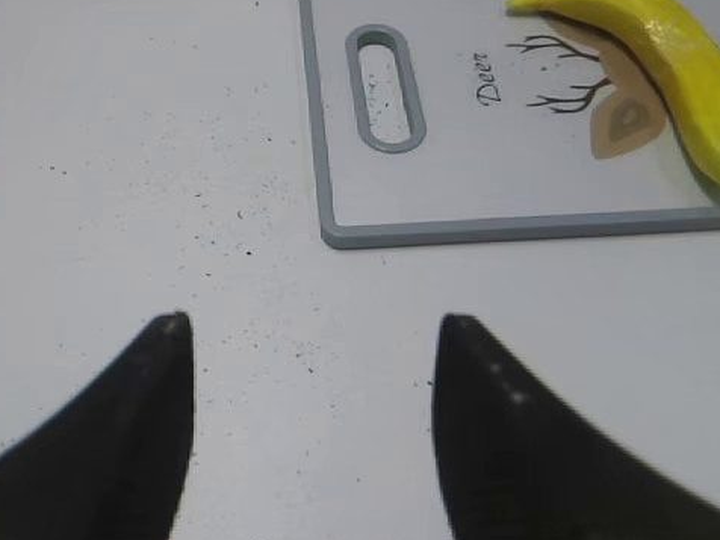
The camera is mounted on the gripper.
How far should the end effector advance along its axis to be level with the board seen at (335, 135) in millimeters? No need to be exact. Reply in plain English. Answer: 307 millimeters forward.
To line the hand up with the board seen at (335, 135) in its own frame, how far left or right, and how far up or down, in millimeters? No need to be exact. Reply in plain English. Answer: It's 15 millimeters right and 56 millimeters down.
